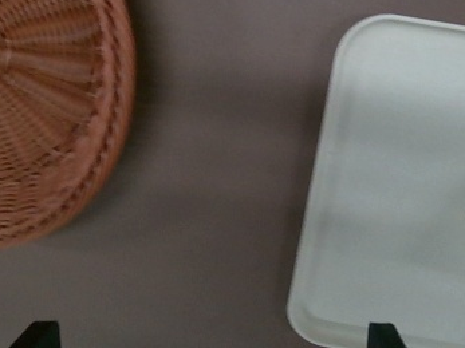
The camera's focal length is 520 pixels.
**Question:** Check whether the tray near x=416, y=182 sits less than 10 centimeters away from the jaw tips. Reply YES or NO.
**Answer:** NO

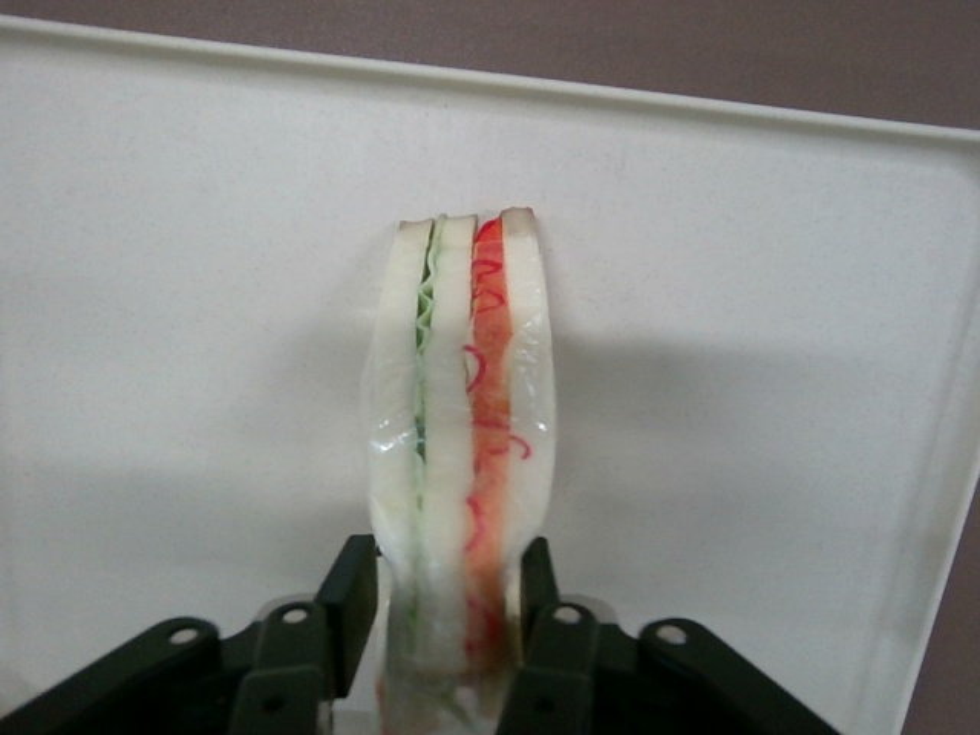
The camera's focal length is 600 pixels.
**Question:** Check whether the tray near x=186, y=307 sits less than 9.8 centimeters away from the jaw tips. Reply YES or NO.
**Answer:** NO

